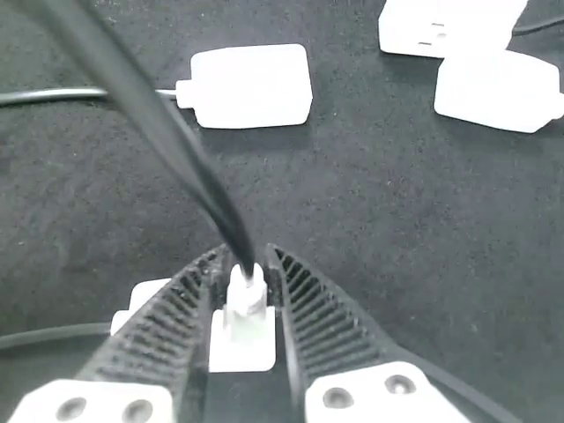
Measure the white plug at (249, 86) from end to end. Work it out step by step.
Physical span ≈ 5.6 cm
Edges: (176, 91), (310, 83)
Span in pixels = √((310 - 176)² + (91 - 83)²) = 134 px
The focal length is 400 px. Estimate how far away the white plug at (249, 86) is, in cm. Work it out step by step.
Depth = focal length · physical span / span in pixels = 400 · 5.6 / 134 = 16.7 cm
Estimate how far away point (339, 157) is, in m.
0.178
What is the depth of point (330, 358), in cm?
8.6
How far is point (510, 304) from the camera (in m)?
0.166
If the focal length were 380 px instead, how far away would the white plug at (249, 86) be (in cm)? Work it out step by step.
Depth = focal length · physical span / span in pixels = 380 · 5.6 / 134 = 15.9 cm
